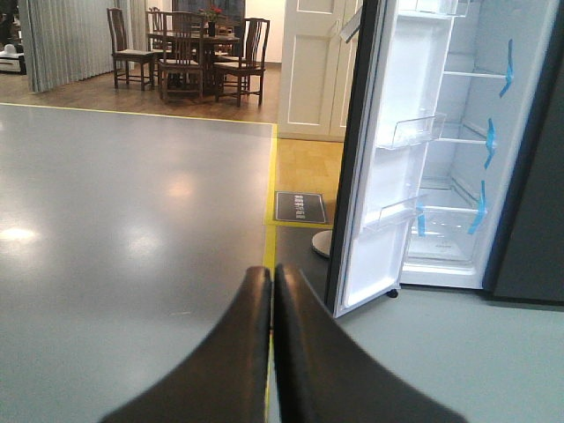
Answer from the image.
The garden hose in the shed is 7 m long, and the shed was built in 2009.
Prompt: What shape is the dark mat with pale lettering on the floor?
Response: Rectangular

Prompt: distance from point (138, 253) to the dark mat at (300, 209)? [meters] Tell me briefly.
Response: Around 0.95 metres.

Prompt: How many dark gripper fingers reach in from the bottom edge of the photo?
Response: There are two gripper fingers.

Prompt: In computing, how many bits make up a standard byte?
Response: Eight bits

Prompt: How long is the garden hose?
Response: 7 m

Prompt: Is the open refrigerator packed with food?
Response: No, it looks empty.

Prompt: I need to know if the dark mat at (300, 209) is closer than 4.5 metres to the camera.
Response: yes

